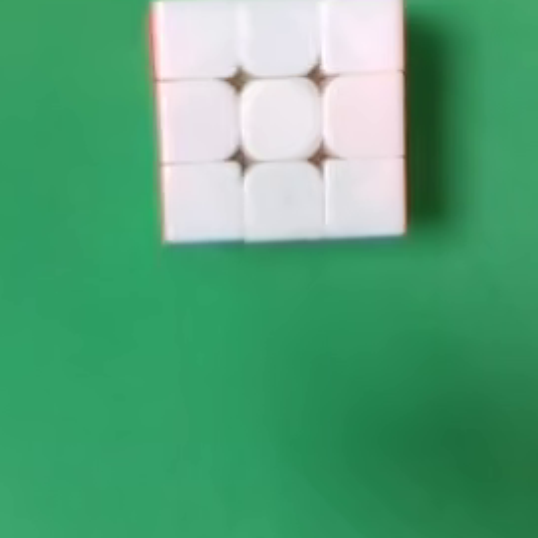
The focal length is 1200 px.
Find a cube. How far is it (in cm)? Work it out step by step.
Position in the image: (278, 114)
Endpoints: (158, 121), (404, 112)
Span in pixels = sqrt((404 - 158)^2 + (121 - 112)^2) = 246 px
Physical span: about 5.7 cm
Distance = focal length * physical span / span in pixels = 1200 * 5.7 / 246 = 27.8 cm
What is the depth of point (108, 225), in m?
0.338
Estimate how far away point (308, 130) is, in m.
0.280
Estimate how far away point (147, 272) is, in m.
0.339
